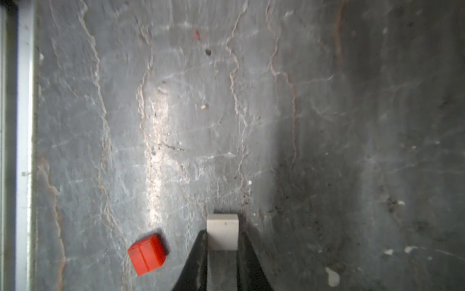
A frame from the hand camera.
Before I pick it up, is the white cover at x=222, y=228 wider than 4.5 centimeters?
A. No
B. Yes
A

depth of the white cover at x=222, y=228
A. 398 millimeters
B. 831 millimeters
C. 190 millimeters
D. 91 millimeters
D

